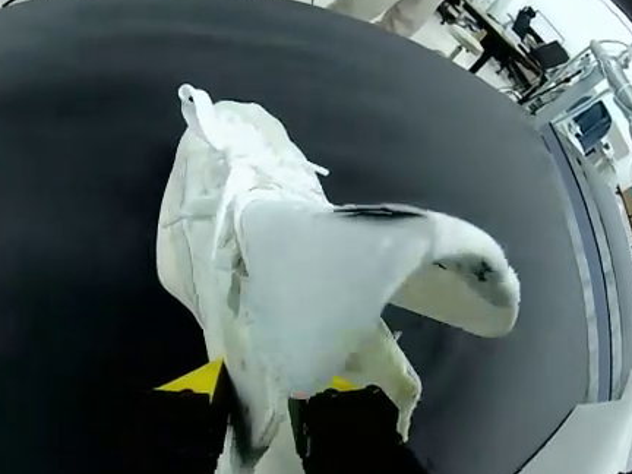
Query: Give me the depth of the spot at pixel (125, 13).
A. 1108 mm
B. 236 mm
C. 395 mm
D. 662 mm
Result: B
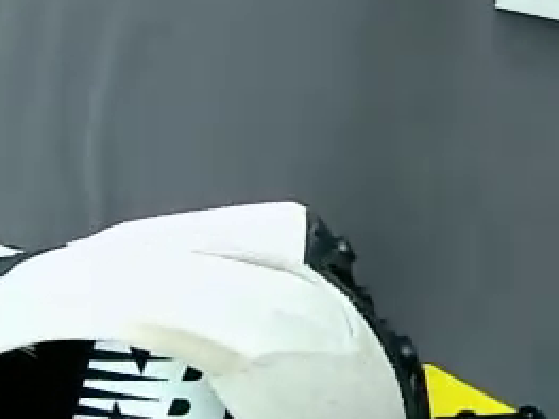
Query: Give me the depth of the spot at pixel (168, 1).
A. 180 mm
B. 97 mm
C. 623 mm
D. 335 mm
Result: D
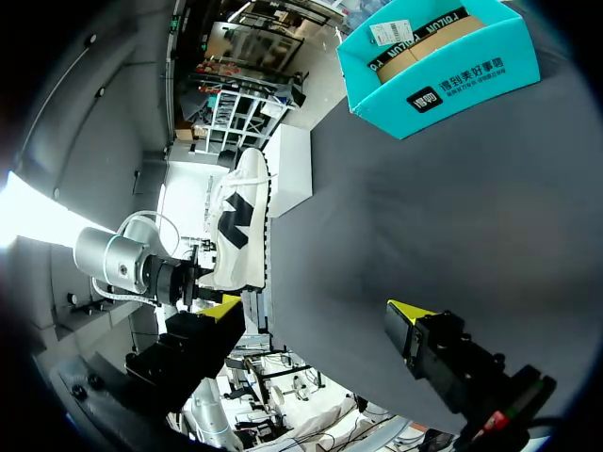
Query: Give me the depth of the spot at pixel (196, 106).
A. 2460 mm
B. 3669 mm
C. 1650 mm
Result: A
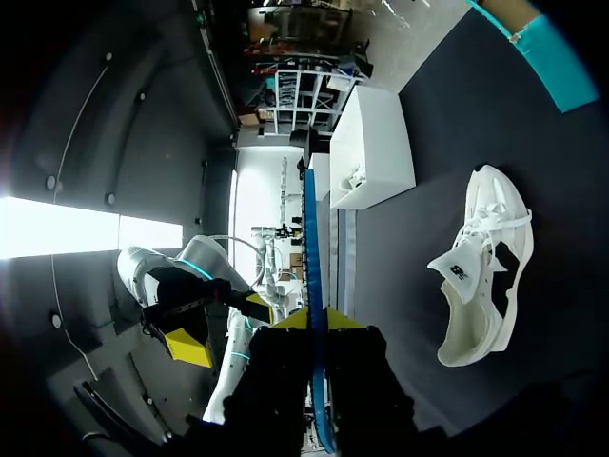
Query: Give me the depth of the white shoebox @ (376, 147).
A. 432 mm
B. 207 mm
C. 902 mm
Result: A
